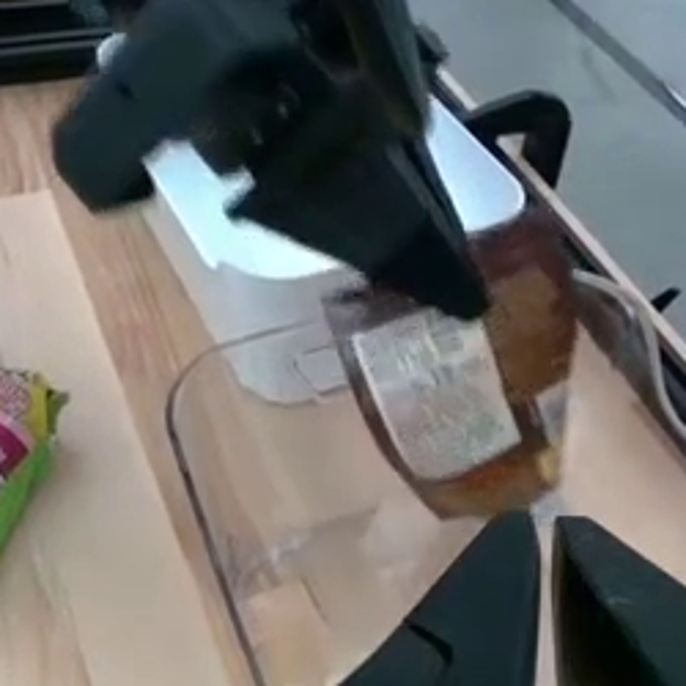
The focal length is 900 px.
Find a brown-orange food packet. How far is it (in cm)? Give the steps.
Pixel: (478, 393)
Edges: (370, 427), (574, 338)
Apparent size = √((574 - 370)² + (427 - 338)²) = 223 px
Actual size ≈ 7.1 cm
Distance from the camera = focal length · actual size / apparent size = 900 · 7.1 / 223 = 28.7 cm
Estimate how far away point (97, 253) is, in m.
0.448
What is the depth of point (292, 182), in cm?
24.7
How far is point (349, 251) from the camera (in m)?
0.262
